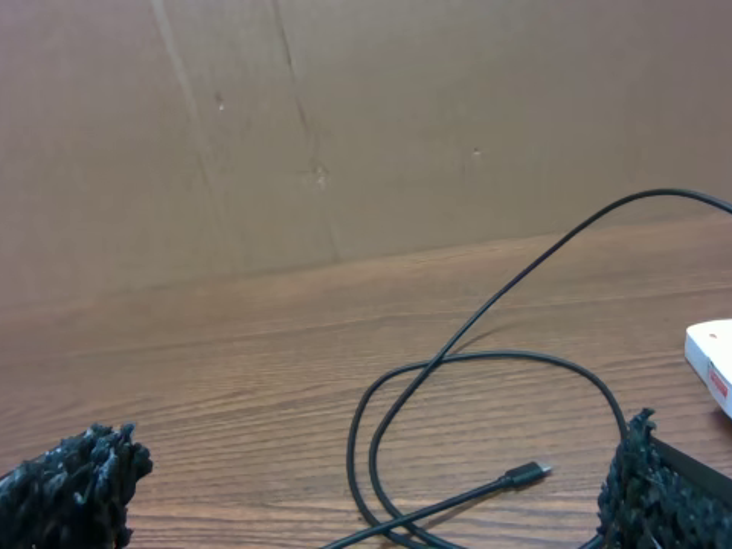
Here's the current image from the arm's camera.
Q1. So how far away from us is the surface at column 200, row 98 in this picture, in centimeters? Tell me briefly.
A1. The surface at column 200, row 98 sits 59.9 cm from the camera.

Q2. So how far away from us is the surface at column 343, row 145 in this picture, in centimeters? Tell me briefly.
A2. The surface at column 343, row 145 sits 59.5 cm from the camera.

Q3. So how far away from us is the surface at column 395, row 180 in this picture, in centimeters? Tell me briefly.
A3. The surface at column 395, row 180 sits 60.2 cm from the camera.

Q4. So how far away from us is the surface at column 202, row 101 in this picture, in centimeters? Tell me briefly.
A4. The surface at column 202, row 101 sits 60.1 cm from the camera.

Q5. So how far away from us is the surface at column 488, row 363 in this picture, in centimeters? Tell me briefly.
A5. The surface at column 488, row 363 sits 40.3 cm from the camera.

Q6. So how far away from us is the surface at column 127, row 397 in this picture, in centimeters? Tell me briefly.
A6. The surface at column 127, row 397 sits 47.6 cm from the camera.

